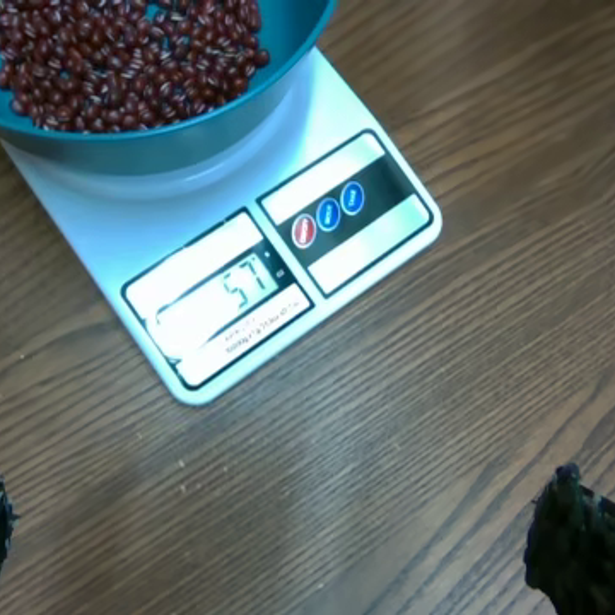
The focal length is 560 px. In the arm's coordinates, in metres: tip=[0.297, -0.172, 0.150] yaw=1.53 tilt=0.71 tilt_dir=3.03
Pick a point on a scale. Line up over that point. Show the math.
Scale: pixel (231, 246)
Spot straight below the gripper: (256, 473)
Error right in the picture ≈ -0.014 m
Error up in the picture ≈ 0.099 m
Picture right, in the arm's axes = (cos(yaw), sin(yaw)) = (cos(1.53), sin(1.53)) = (0.041, 0.999)
Picture up, in the arm's axes = (-sin(yaw), cos(yaw)) = (-0.999, 0.041)
Move = error right · picture right + error up · picture up = -0.014 · (0.041, 0.999) + 0.099 · (-0.999, 0.041) = (-0.099, -0.010) m
Target = tip + move = (0.297, -0.172) + (-0.099, -0.010) = (0.198, -0.182) m
Distance to move = √((-0.099)² + (-0.010)²) = 0.100 m
Already lined up (within 0.02 m)? 0.100 ≥ 0.02, so no
